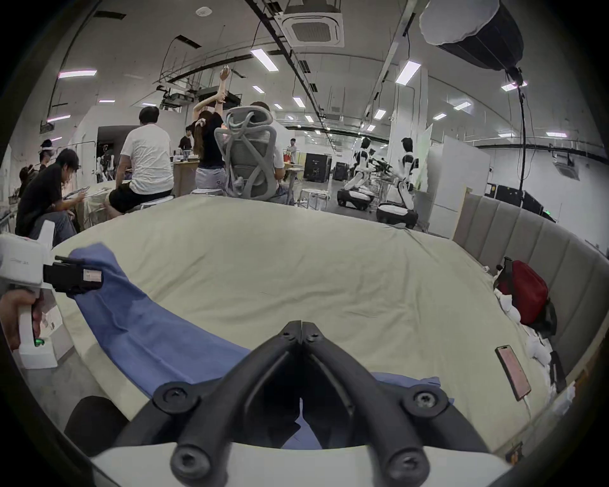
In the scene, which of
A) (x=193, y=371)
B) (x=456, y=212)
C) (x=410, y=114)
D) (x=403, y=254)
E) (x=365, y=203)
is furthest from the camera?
(x=410, y=114)

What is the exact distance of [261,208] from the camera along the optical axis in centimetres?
98.7

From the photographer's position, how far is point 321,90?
222.26 inches

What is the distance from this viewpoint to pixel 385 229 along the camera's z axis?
935 millimetres

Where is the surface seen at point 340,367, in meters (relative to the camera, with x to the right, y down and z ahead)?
(0.015, 0.052, 0.063)

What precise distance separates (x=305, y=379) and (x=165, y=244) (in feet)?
1.987

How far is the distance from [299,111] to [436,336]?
27.902 ft

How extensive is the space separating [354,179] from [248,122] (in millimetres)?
2954

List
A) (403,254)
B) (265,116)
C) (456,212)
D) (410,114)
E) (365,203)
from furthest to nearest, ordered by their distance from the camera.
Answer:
1. (410,114)
2. (365,203)
3. (456,212)
4. (265,116)
5. (403,254)

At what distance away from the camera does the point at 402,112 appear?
411.6 cm

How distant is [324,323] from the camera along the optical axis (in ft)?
1.022

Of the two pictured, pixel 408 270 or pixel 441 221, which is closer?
pixel 408 270

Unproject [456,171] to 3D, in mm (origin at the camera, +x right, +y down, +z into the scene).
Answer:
(2477, -1188, 2098)

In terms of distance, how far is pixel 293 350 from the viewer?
0.082m

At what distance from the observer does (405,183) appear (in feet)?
8.359

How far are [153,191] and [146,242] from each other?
2.945ft

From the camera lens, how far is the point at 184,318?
0.260 m

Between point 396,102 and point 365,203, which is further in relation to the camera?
point 396,102

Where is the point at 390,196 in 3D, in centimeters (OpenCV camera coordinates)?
(183.8, -101.3, 352.0)

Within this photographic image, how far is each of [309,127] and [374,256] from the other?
7804mm

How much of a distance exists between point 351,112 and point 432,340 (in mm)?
8366

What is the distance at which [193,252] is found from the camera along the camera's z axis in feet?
1.528

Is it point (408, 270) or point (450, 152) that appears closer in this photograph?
point (408, 270)
